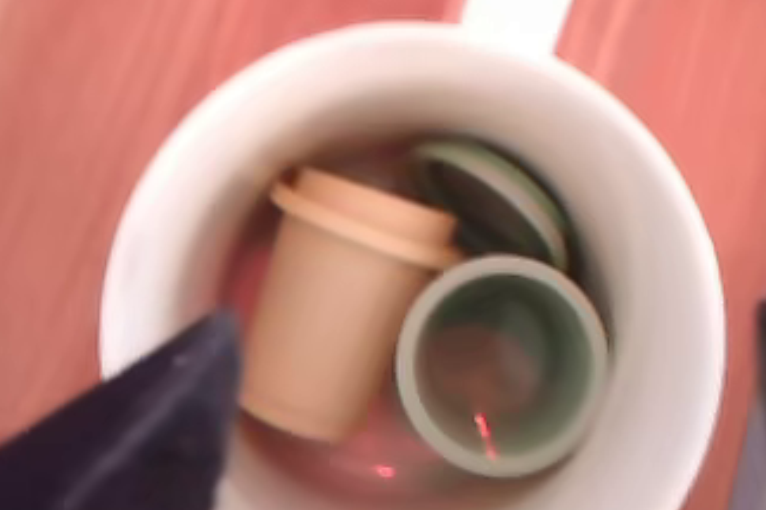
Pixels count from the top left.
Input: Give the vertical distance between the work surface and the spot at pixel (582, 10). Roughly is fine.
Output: approximately 0 mm
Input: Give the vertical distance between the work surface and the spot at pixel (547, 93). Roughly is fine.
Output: approximately 74 mm
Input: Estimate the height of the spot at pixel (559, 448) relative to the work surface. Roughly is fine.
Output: approximately 42 mm
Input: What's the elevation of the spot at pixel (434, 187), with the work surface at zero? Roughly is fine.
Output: approximately 27 mm
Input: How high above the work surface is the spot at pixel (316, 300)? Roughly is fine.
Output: approximately 33 mm
